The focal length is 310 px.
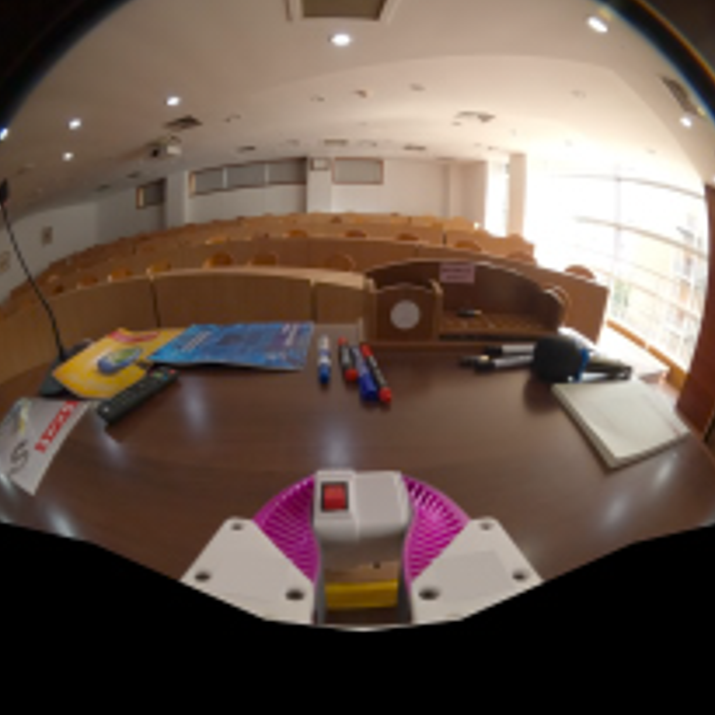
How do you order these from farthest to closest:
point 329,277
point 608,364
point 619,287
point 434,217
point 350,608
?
point 434,217, point 619,287, point 329,277, point 608,364, point 350,608

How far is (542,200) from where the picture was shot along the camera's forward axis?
4.301 m

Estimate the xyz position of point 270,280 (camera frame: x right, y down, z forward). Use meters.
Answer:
(-0.588, -0.515, 1.956)

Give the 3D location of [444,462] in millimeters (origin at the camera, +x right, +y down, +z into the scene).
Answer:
(87, 105, 286)

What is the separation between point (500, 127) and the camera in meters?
2.714

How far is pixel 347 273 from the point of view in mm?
2016

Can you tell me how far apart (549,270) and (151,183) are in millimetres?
8366

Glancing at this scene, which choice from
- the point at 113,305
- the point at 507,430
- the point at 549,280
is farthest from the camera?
the point at 113,305

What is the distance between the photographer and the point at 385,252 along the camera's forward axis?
288.3 cm

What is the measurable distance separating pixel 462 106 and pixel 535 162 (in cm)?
279.0

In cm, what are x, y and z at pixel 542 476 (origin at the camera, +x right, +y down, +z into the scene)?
(18.9, 12.3, 25.4)

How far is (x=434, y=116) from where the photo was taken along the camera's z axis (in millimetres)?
2806

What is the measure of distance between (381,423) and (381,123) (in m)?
4.448

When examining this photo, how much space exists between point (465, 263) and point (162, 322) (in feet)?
8.915

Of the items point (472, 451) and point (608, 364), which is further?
point (608, 364)

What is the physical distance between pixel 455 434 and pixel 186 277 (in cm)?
247.7

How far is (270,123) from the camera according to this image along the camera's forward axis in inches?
119.54

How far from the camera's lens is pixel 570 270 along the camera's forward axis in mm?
2350

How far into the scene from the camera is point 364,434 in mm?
328

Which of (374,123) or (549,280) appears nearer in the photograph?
(549,280)

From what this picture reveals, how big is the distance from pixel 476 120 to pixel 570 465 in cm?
408.3

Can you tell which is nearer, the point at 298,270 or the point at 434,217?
the point at 298,270

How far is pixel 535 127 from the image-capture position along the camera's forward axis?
2334mm
